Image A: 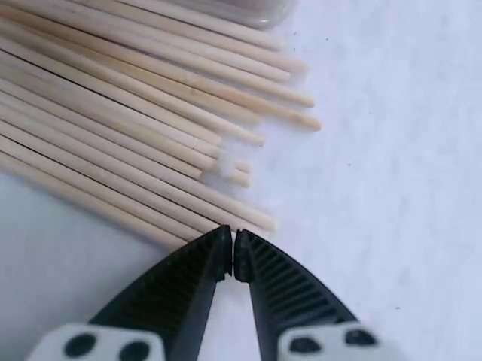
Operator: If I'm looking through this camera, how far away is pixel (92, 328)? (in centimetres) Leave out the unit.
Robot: 8
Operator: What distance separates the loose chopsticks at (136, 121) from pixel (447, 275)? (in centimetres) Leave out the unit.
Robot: 15
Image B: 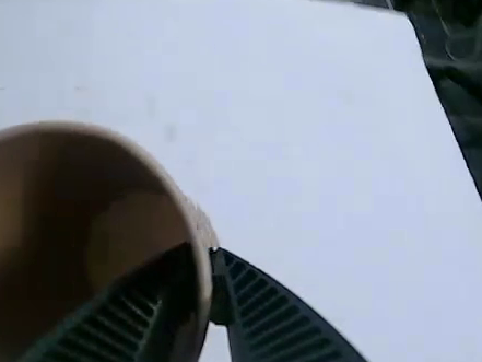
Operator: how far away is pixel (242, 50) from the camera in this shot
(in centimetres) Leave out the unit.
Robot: 44
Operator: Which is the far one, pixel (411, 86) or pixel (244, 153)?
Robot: pixel (411, 86)
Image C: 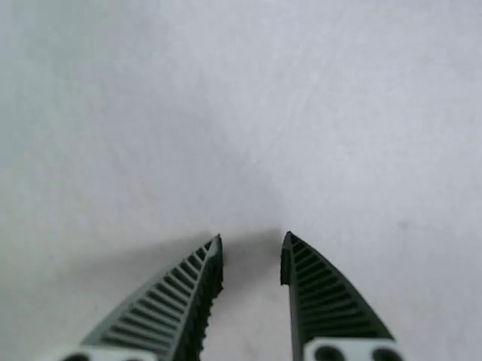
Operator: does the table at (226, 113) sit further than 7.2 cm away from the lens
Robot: yes
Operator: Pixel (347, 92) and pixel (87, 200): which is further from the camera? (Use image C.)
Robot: pixel (347, 92)
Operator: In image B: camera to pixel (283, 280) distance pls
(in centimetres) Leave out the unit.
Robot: 37
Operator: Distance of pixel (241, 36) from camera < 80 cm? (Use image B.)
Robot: yes
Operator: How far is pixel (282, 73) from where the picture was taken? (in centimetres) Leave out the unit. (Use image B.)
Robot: 45
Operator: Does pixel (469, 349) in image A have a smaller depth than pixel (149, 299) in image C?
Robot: no
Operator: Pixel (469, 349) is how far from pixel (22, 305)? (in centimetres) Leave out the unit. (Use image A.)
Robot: 19
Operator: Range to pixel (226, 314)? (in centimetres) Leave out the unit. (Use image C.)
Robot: 13
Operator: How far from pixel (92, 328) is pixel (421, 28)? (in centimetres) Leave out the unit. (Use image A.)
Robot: 18
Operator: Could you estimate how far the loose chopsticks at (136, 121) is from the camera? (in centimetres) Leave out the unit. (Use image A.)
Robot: 15
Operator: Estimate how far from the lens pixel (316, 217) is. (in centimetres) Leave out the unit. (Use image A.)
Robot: 15
